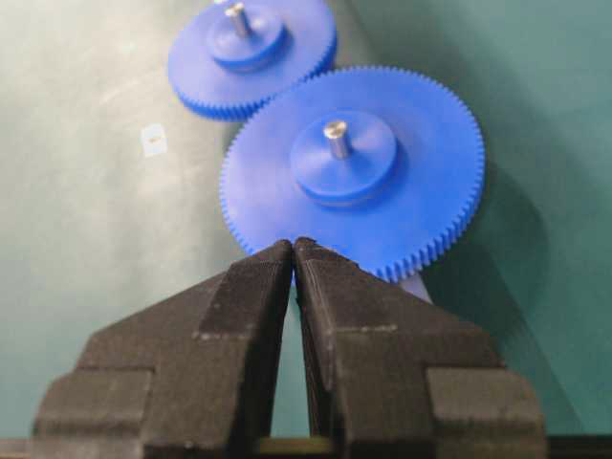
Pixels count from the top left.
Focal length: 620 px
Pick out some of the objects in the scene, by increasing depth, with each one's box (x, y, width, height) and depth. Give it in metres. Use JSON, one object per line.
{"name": "metal peg", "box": [323, 120, 28, 39], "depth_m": 0.324}
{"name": "blue plastic gear", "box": [220, 68, 265, 214], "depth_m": 0.329}
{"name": "metal peg", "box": [225, 2, 26, 34], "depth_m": 0.399}
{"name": "blue plastic gear", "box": [168, 0, 169, 121], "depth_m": 0.414}

